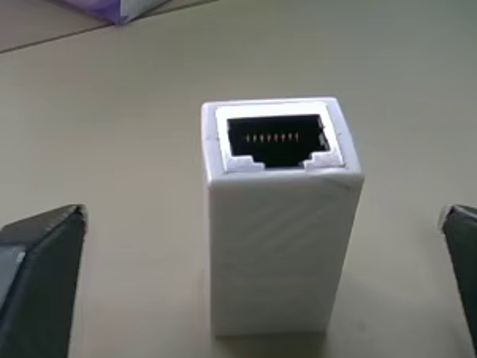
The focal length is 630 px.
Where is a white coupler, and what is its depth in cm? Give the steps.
Position in the image: (276, 219)
Opposite edges: (208, 219), (355, 212)
Apparent size = √((355 - 208)² + (219 - 212)²) = 147 px
Actual size ≈ 2.0 cm
Distance = focal length · actual size / apparent size = 630 · 2.0 / 147 = 8.6 cm
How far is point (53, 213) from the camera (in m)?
0.098
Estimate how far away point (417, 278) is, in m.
0.111
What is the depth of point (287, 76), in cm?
15.5
